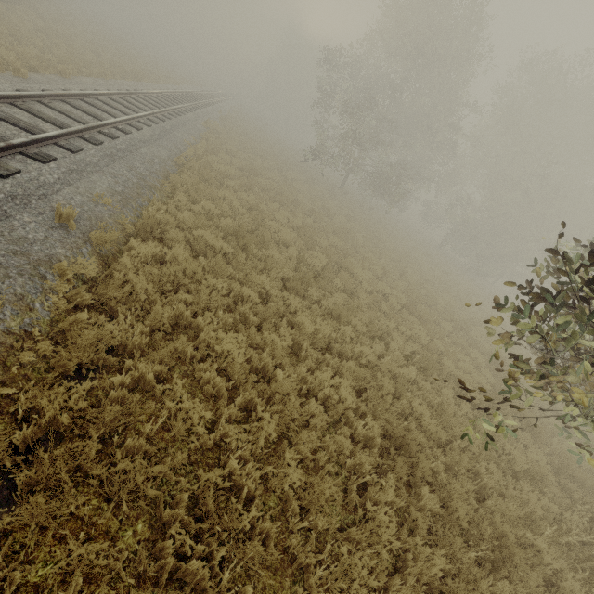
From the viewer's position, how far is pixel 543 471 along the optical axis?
6.88m

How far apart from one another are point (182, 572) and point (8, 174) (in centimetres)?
671

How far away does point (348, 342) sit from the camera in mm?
7875

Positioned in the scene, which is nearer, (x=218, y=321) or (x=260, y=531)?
(x=260, y=531)

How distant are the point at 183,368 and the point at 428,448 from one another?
16.4ft

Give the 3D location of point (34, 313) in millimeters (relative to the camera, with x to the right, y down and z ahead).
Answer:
(-3511, 217, 3977)

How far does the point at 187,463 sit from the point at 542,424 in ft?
39.6

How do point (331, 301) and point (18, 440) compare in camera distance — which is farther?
point (331, 301)

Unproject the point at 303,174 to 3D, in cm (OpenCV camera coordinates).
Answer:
(52, -1061, 2562)

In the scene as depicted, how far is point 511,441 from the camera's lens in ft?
26.6

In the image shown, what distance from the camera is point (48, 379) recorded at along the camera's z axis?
135 inches

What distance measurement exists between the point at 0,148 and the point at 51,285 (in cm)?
333

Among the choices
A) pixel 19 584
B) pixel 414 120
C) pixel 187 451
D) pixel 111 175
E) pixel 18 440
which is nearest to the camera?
pixel 19 584

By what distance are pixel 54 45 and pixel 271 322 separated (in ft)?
68.6

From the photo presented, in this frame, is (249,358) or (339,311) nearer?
(249,358)

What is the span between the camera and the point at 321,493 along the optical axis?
400cm

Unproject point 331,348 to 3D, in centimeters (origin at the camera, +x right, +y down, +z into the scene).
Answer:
(88, 130, 748)

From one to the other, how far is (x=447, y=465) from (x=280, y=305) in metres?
4.91

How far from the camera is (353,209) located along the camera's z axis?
25.4m

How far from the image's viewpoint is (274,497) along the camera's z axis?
13.2 ft

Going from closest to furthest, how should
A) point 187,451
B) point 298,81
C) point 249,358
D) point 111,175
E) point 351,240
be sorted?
point 187,451
point 249,358
point 111,175
point 351,240
point 298,81
